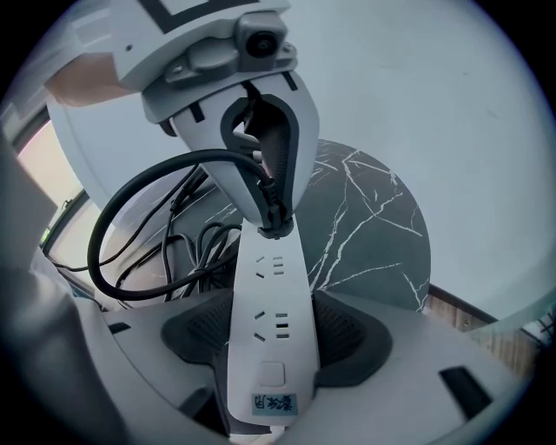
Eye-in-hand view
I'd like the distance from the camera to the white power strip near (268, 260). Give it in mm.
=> 101 mm or so.
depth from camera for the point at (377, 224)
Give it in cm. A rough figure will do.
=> Its depth is about 14 cm.
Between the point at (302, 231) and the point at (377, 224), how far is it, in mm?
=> My estimate is 98 mm.
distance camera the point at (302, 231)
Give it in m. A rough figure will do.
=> I'd say 0.15 m.
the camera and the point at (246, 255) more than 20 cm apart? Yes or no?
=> No.
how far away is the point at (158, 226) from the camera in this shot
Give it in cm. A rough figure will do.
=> The depth is 19 cm.
